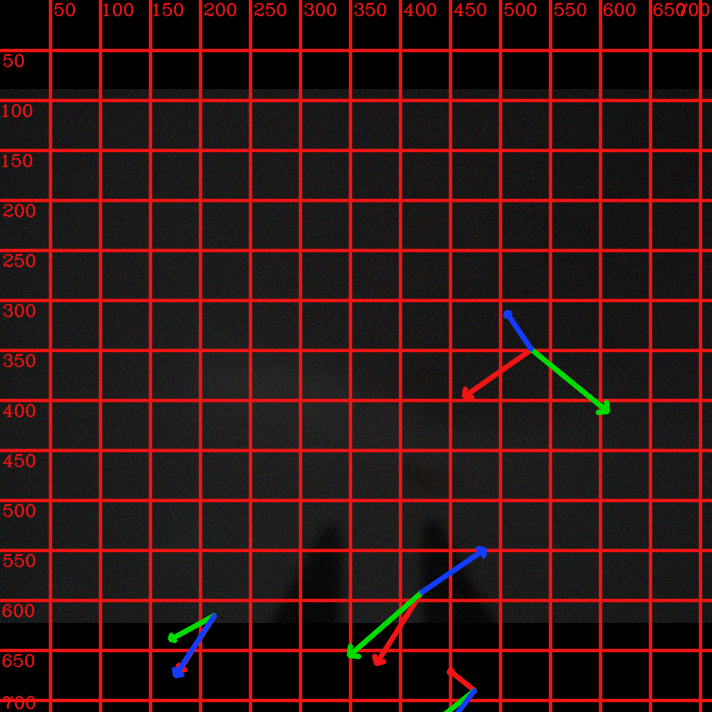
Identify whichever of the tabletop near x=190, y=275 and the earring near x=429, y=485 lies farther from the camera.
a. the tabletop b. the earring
b
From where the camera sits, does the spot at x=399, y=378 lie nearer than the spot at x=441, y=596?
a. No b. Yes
a
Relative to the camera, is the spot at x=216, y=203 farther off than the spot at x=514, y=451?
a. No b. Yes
a
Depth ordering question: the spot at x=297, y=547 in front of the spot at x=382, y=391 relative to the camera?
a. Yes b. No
b
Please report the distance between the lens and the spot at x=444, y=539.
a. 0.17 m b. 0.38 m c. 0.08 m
c
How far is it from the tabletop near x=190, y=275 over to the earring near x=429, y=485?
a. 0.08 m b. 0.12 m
b
